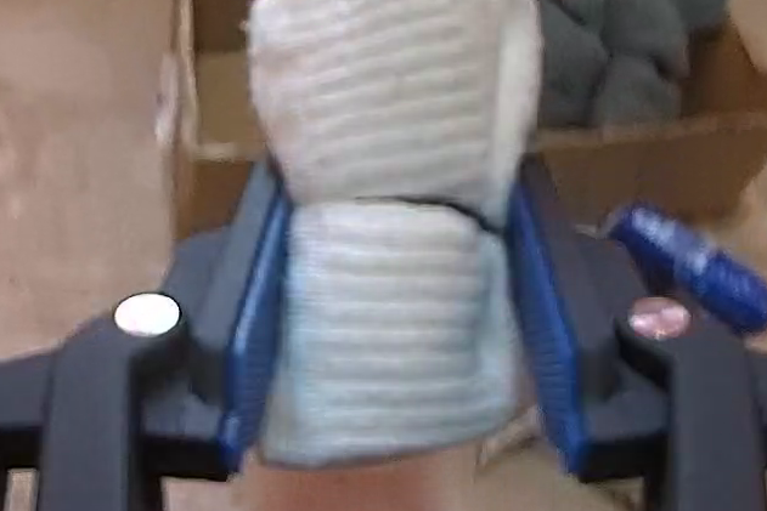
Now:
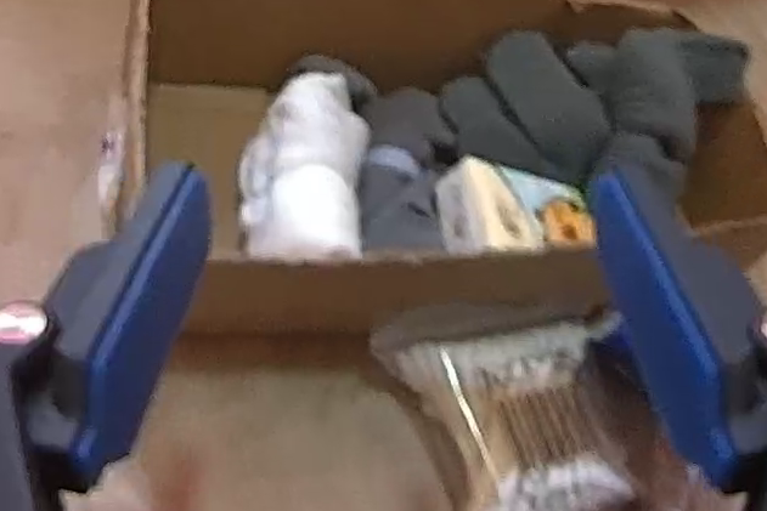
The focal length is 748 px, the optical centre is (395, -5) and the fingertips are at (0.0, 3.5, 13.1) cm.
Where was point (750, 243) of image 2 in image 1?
[747, 151]
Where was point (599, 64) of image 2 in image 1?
[593, 5]
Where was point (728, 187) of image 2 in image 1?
[722, 102]
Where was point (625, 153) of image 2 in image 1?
[623, 76]
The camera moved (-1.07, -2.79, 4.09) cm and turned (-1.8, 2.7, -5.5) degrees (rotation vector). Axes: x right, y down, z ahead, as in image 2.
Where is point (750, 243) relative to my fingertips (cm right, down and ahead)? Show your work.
Same point in image 1: (747, 151)
Lens distortion: too large to triangulate
Depth by eye ≈ 24.9 cm
Right of the camera ≈ 13.4 cm
Down from the camera ≈ 9.4 cm
From the fingertips = (right, down, depth) - fingertips = (13.4, 9.4, 24.9) - (0.0, 3.5, 13.1) = (13.4, 5.9, 11.8) cm
Between the fingers? no
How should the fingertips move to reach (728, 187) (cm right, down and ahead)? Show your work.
Same point in image 1: (722, 102)
Lens distortion: too large to triangulate
Depth by eye ≈ 29.9 cm
Right of the camera ≈ 14.7 cm
Down from the camera ≈ 8.5 cm
From the fingertips = (right, down, depth) - fingertips = (14.7, 8.5, 29.9) - (0.0, 3.5, 13.1) = (14.7, 5.0, 16.8) cm
Between the fingers? no
